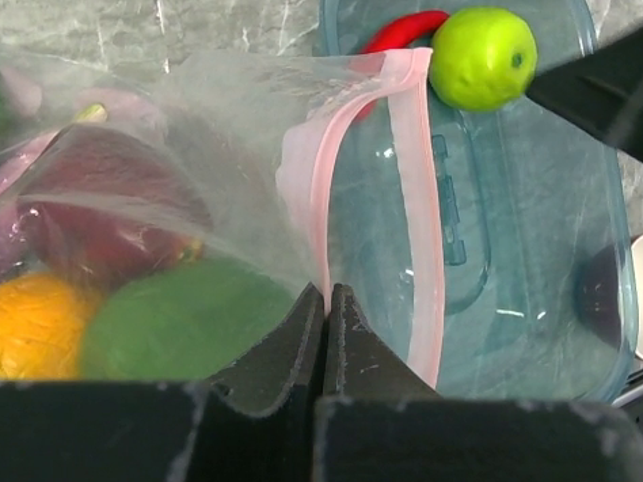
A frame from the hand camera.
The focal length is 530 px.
1. Assess if the spot at pixel (636, 311) is at a larger distance from the camera than the spot at pixel (598, 371). (yes/no)
no
2. Farther one, the spot at pixel (360, 326) or the spot at pixel (536, 326)?
the spot at pixel (536, 326)
3. Which of the two, the spot at pixel (360, 228) or the spot at pixel (547, 238), is further from the camera?
the spot at pixel (547, 238)
4. Work out how far the spot at pixel (360, 228) is from the spot at pixel (636, 311). (in millimetres) Spell it out.
two hundred forty-two millimetres
5. Along the viewing direction, how far away is the spot at pixel (352, 234) in millimetres? Spell it out.
three hundred eighty-three millimetres
6. Compute the norm of the vector from the spot at pixel (536, 326) to the spot at pixel (547, 238). (in millimetres) Spell it out.
eighty-two millimetres
